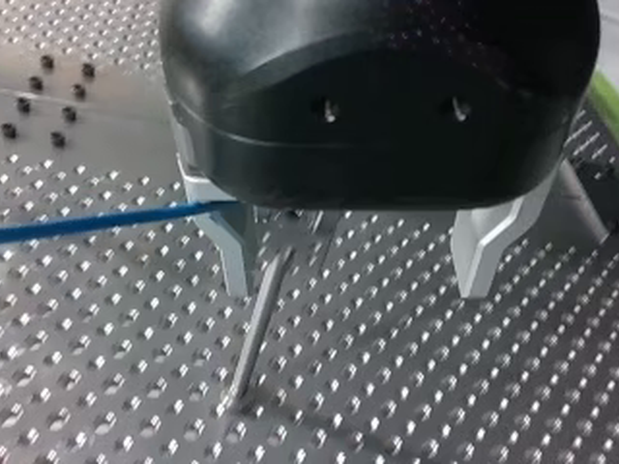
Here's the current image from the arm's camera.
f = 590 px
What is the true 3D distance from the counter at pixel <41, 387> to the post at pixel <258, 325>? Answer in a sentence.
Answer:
It's about 11 centimeters.
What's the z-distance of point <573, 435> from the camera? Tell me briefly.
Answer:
Roughly 33 centimeters from the viewpoint.
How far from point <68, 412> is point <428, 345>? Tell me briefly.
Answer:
About 20 centimeters, straight-line.
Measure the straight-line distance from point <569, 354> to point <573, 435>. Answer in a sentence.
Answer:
They're about 6 centimeters apart.
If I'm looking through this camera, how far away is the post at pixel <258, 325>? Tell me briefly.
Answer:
Looks like 25 centimeters.
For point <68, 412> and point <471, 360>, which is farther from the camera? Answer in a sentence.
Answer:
Point <471, 360> is deeper.
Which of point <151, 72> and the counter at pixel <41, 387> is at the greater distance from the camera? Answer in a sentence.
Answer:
Point <151, 72>, it's more distant.
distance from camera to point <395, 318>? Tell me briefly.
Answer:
About 36 centimeters.
